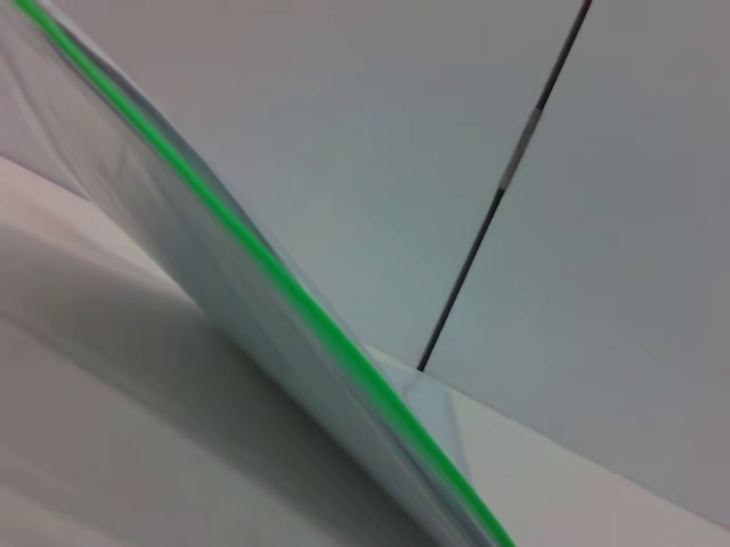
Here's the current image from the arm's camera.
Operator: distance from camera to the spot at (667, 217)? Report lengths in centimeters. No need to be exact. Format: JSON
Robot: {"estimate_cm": 36}
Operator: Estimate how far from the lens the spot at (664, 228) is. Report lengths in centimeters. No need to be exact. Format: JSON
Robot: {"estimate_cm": 36}
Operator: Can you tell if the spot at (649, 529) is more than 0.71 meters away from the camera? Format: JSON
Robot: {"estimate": false}
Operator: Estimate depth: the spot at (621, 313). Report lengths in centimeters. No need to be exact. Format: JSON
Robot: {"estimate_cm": 38}
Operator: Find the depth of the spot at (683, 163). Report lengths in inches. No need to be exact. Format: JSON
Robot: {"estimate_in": 14}
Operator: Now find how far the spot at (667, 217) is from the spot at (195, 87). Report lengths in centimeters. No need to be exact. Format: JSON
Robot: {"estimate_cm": 29}
